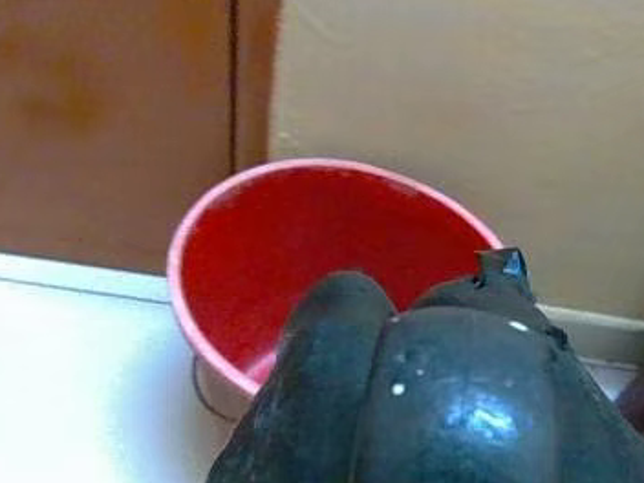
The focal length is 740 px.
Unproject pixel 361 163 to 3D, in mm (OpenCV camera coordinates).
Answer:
(38, -73, 698)

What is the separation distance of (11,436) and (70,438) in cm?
6.0

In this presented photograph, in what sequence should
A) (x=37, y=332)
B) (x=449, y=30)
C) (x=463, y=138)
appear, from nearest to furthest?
(x=449, y=30) → (x=463, y=138) → (x=37, y=332)

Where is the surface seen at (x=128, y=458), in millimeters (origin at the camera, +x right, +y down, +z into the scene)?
(-200, 226, 781)

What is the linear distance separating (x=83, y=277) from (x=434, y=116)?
1.581 feet

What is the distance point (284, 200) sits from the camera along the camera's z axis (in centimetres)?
70.3

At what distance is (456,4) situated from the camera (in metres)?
0.597

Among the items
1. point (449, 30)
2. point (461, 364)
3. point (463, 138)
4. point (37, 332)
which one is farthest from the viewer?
point (37, 332)

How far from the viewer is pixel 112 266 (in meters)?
0.922

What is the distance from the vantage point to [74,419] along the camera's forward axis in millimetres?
805

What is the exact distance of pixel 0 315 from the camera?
0.876 m

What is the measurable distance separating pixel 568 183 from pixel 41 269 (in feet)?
2.031

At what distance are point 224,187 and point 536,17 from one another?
0.299m

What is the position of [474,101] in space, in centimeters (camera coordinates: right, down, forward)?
(13.9, -12.7, 66.7)

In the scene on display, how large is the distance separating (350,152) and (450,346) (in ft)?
2.238

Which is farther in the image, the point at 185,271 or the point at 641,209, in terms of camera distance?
the point at 641,209

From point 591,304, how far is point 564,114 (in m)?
0.291

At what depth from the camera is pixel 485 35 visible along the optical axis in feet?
2.014

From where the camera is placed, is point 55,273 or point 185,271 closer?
point 185,271

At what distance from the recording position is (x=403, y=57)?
2.114ft

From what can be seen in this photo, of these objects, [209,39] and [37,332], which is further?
[37,332]

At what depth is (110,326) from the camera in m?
0.876

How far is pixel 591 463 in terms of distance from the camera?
0.060m
